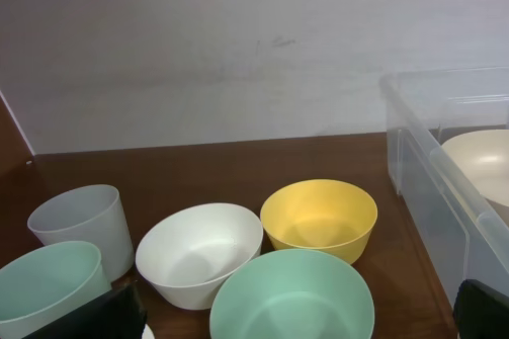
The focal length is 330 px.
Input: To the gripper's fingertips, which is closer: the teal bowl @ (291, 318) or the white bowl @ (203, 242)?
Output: the teal bowl
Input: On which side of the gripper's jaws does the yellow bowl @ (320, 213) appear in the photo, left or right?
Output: right
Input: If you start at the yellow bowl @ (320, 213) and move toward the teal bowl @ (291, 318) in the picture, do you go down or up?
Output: down
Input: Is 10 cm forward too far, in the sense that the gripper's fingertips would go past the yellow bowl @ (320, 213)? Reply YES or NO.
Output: NO
